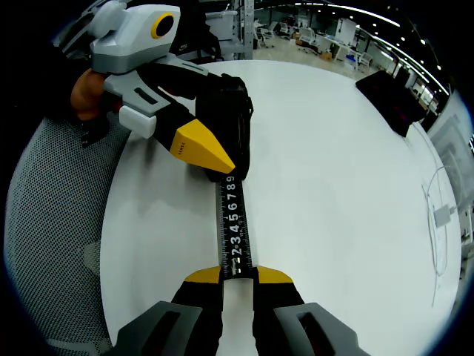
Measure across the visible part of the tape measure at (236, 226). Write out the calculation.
True span ≈ 2.3 cm
Endpoints: (218, 228), (247, 225)
Span in pixels = √((247 − 218)² + (228 − 225)²) = 29 px
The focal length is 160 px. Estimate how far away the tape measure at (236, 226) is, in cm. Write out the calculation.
Distance from the camera = focal length × true span ÷ span in pixels = 160 × 2.3 ÷ 29 = 12.7 cm
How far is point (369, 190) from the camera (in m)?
0.153
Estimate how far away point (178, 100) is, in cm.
24.8
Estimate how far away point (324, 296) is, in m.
0.107
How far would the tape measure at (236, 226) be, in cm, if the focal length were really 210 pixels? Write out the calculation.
Distance from the camera = focal length × true span ÷ span in pixels = 210 × 2.3 ÷ 29 = 16.7 cm
